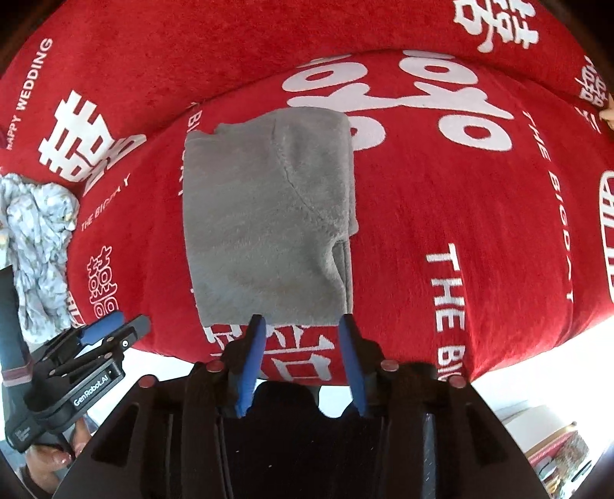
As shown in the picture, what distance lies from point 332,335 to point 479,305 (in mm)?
190

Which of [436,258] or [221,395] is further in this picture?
[436,258]

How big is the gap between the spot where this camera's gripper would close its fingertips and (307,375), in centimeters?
23.2

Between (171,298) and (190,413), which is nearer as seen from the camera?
(190,413)

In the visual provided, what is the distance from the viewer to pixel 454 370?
0.820 ft

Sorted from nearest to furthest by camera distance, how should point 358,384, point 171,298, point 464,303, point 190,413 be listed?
point 190,413, point 358,384, point 464,303, point 171,298

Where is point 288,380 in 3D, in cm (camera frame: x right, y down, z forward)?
(-2.2, 18.1, 33.7)

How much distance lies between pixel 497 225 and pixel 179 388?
0.337 m

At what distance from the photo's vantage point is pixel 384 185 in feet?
0.866

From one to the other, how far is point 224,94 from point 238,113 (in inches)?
3.16

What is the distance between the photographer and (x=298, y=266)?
0.250 meters

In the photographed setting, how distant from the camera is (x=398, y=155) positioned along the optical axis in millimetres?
261

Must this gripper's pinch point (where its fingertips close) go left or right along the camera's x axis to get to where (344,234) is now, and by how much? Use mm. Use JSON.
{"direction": "right", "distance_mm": 40}

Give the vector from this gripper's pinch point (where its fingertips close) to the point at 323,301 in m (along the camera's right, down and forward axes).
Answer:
(0.020, 0.003, 0.112)

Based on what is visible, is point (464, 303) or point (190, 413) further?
point (464, 303)

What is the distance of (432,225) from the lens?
24.5cm

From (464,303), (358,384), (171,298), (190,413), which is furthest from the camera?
(171,298)

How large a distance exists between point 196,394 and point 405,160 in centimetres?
30.4

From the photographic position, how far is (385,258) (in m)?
0.261

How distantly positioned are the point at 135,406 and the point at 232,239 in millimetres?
231

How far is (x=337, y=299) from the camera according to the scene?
23.7 centimetres

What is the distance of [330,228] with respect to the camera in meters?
0.236

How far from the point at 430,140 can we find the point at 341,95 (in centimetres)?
14.6

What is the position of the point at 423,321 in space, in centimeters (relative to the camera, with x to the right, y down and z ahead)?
(14.1, 6.9, 25.0)

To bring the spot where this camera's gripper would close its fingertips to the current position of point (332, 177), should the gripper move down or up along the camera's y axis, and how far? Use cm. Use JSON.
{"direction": "up", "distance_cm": 12.8}

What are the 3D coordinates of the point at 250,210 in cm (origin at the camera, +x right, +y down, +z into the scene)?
(-6.0, -6.0, 26.4)

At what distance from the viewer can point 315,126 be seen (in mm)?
253
